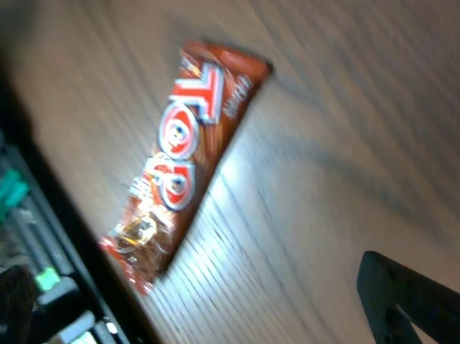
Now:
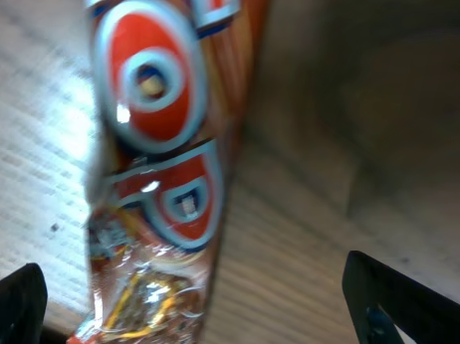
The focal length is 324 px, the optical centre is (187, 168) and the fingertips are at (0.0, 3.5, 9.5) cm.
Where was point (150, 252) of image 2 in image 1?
[155, 203]
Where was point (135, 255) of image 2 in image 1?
[148, 202]
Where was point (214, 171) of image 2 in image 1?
[191, 177]
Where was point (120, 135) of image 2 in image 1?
[160, 147]
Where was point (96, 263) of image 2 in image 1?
[132, 198]
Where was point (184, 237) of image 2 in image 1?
[169, 201]
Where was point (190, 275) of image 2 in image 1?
[166, 223]
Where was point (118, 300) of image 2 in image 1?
[133, 220]
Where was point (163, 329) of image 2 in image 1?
[145, 247]
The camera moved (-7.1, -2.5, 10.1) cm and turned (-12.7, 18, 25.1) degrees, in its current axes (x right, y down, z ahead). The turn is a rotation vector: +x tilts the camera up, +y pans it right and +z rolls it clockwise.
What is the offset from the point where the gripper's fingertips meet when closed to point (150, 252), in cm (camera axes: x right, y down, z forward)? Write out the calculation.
In image 1: (155, 203)
Lens distortion: small
Corrected for the turn = (155, 203) rotated by (12.7, -18, -25.1) degrees = (52, 167)
Parallax in x = 52 - 150 = -98 px
Pixels from centre = 52 - 187 = -135 px
Depth = (focal length * move right - pixels from centre * move ahead) / parallax = (324 * (-7.1) - (-135) * 10.1) / (-98) = (-2300.4 - (-1363.5)) / (-98) = -936.9 / (-98) = 9.6 cm
Right of the camera = (x - centre x) * depth / focal length = (150 - 187) * 9.6 / 324 = -1.1 cm
Down from the camera = (y - centre y) * depth / focal length = (252 - 168) * 9.6 / 324 = 2.5 cm
From the fingertips = (right, down, depth) - fingertips = (-1.1, 2.5, 9.6) - (0.0, 3.5, 9.5) = (-1.1, -1.0, 0.1) cm
Between the fingers? maybe
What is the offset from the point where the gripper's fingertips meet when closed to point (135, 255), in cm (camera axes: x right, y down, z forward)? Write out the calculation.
In image 1: (148, 202)
Lens distortion: small
Corrected for the turn = (148, 202) rotated by (12.7, -18, -25.1) degrees = (45, 169)
Parallax in x = 45 - 135 = -90 px
Pixels from centre = 45 - 187 = -142 px
Depth = (focal length * move right - pixels from centre * move ahead) / parallax = (324 * (-7.1) - (-142) * 10.1) / (-90) = (-2300.4 - (-1434.2)) / (-90) = -866.2 / (-90) = 9.6 cm
Right of the camera = (x - centre x) * depth / focal length = (135 - 187) * 9.6 / 324 = -1.5 cm
Down from the camera = (y - centre y) * depth / focal length = (255 - 168) * 9.6 / 324 = 2.6 cm
From the fingertips = (right, down, depth) - fingertips = (-1.5, 2.6, 9.6) - (0.0, 3.5, 9.5) = (-1.5, -0.9, 0.1) cm
Between the fingers? maybe
